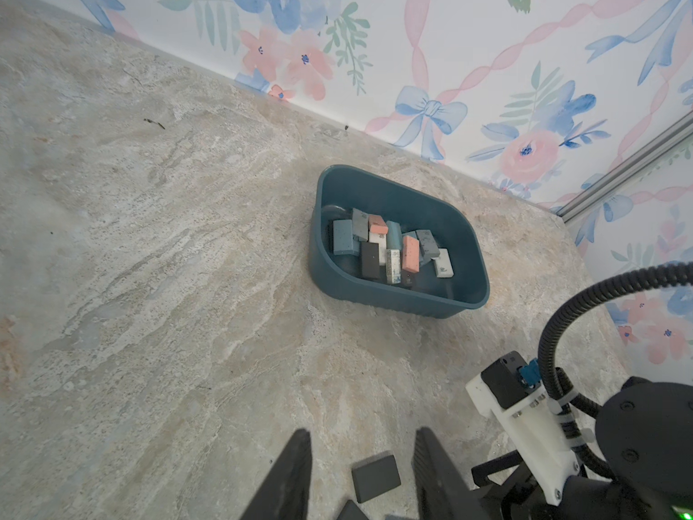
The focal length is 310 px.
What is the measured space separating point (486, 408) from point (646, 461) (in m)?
0.114

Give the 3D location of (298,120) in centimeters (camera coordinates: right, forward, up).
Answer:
(-7.5, 50.7, 21.1)

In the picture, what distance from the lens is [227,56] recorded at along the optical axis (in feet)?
1.610

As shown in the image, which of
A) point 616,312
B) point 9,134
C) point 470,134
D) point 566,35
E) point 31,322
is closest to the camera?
point 31,322

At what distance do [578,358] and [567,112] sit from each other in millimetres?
445

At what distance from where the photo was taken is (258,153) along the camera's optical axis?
434mm

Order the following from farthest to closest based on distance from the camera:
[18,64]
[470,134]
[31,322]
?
[470,134], [18,64], [31,322]

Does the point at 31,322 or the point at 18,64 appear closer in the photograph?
the point at 31,322

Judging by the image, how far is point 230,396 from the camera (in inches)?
10.84

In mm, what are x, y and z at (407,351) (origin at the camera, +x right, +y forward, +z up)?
(76, 373, -107)

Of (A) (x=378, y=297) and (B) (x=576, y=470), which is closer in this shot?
(B) (x=576, y=470)

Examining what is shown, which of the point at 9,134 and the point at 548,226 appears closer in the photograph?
the point at 9,134

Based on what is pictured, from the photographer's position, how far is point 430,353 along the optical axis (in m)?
0.386

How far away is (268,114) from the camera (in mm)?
481

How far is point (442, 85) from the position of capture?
53.9 centimetres

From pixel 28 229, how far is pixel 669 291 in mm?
997

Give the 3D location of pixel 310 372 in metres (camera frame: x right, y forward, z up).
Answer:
(-0.036, 0.313, -0.108)

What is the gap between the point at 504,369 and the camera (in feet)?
0.764

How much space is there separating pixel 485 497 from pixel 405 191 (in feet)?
1.086

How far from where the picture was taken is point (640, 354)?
0.612 metres

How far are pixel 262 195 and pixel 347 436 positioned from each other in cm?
28.1

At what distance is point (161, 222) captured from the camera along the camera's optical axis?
12.99 inches

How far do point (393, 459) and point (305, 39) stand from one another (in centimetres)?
54.1
